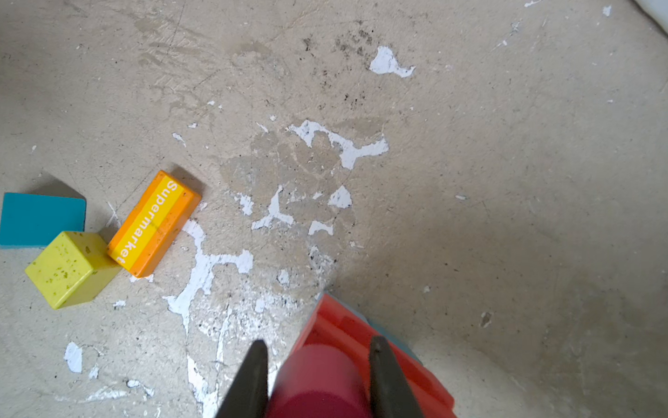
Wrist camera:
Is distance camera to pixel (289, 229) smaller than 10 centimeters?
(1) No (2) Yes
(1) No
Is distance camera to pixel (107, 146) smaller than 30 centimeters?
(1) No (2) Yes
(2) Yes
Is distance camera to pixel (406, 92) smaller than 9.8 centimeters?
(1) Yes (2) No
(2) No
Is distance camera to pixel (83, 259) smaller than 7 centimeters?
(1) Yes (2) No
(2) No
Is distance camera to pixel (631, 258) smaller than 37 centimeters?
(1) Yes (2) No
(1) Yes
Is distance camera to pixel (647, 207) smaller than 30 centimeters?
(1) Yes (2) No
(1) Yes
